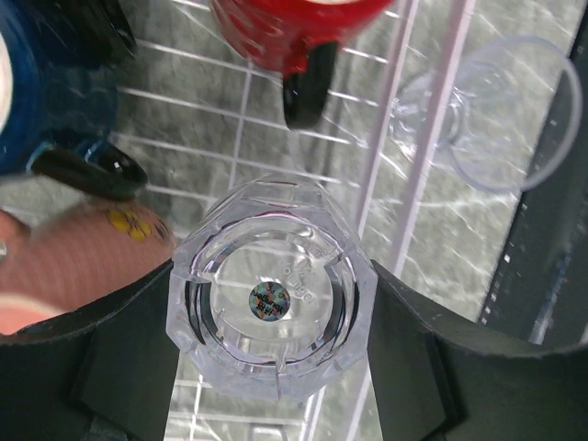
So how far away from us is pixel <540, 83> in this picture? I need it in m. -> 0.288
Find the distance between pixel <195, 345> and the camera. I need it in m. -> 0.113
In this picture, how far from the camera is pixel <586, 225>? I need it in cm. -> 32.7
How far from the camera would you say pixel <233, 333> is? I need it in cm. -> 11.4
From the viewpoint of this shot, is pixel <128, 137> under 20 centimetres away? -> No
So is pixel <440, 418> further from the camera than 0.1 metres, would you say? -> No
